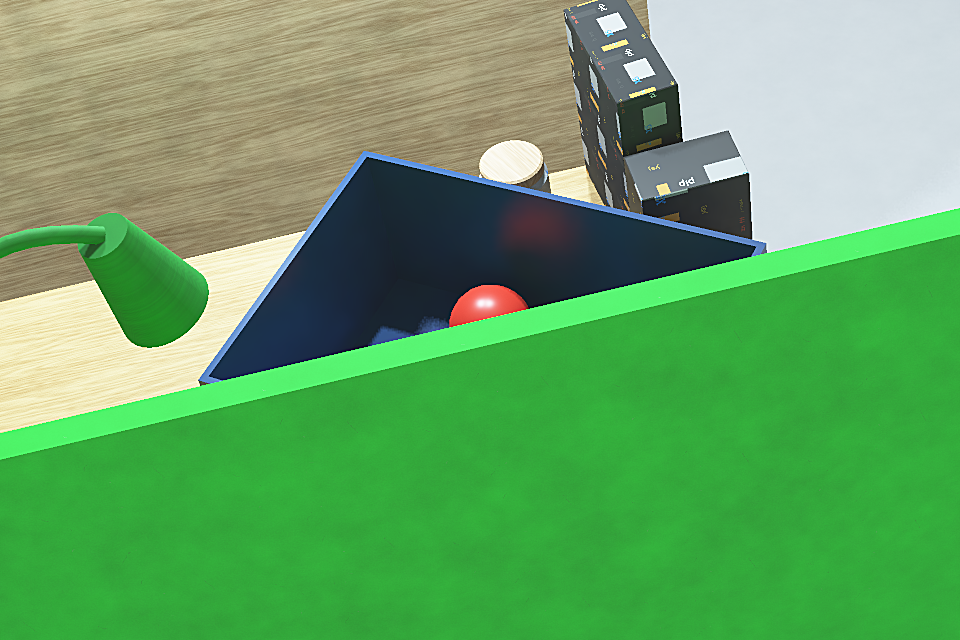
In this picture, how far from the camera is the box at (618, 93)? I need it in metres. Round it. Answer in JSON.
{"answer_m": 1.6}
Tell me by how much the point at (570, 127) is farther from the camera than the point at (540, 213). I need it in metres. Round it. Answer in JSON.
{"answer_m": 0.7}
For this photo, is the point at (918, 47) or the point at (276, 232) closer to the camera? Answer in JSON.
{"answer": "point at (276, 232)"}
